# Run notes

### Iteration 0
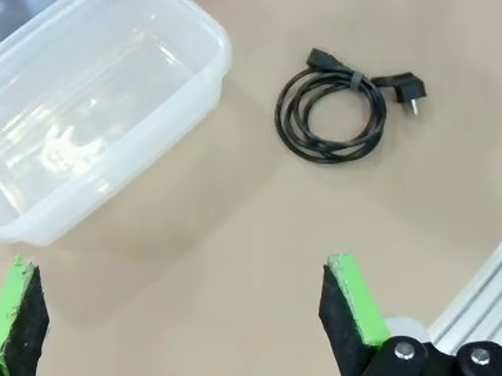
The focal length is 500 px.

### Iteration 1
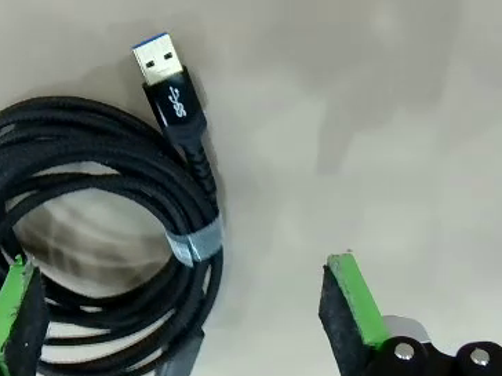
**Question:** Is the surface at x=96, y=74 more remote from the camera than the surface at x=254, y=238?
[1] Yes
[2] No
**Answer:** [2]

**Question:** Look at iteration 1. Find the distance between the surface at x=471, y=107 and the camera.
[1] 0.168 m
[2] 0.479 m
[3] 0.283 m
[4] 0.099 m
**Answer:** [1]

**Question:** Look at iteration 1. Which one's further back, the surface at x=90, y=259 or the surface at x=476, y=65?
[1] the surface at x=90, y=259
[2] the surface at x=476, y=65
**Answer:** [1]

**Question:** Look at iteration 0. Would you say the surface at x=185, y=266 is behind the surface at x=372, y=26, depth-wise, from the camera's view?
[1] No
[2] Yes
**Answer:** [1]

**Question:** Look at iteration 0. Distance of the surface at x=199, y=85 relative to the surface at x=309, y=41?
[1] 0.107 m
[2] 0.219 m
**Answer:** [2]

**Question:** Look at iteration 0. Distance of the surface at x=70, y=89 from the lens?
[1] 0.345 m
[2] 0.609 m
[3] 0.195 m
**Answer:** [2]

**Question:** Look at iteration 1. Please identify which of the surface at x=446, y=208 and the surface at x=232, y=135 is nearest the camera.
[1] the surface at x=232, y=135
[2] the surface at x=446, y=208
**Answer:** [1]

